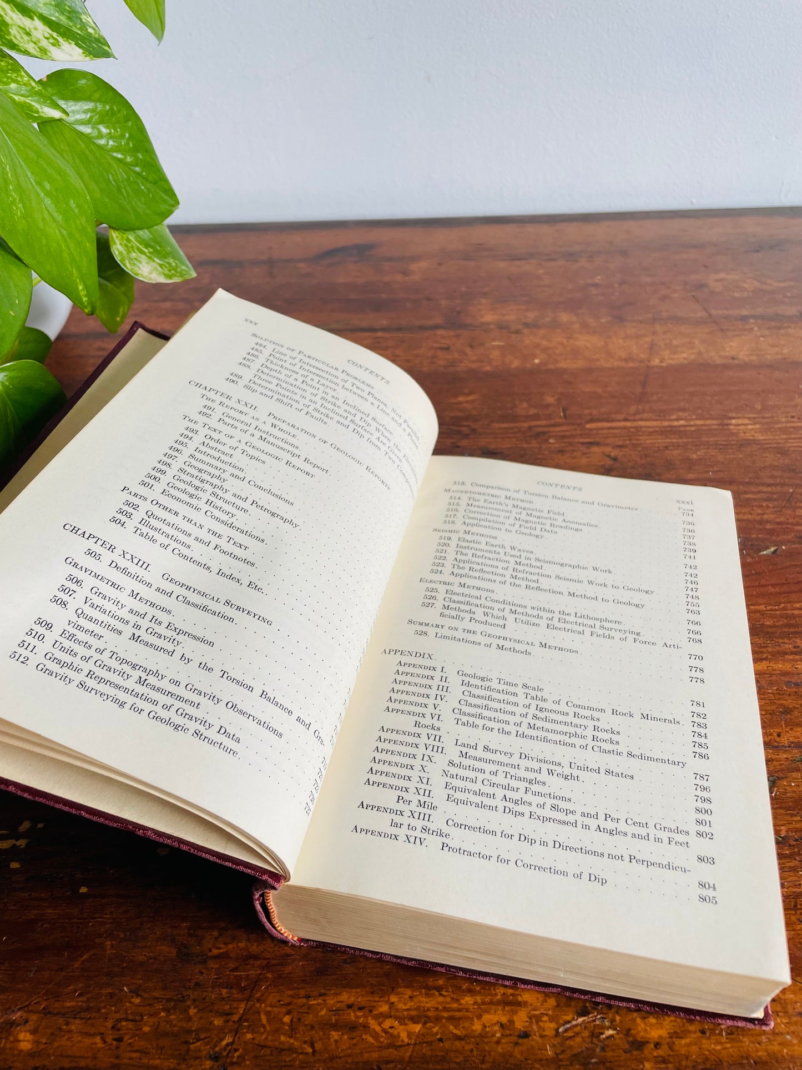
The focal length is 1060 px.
Prompt: Give your best guess for how wide the book page at x=559, y=722 is. Give it in m. Round it.
Response: 0.13 m.

Prompt: What is the distance between the camera and the green leaf at x=108, y=151 in m? Round it.
Response: 0.34 m.

Prompt: Tell me the distance between the green leaf at x=108, y=151 and the book page at x=559, y=722. Give it in m. Round it.
Response: 0.23 m.

Prompt: Depth reading at the book page at x=559, y=722 in m? Round it.
Response: 0.31 m.

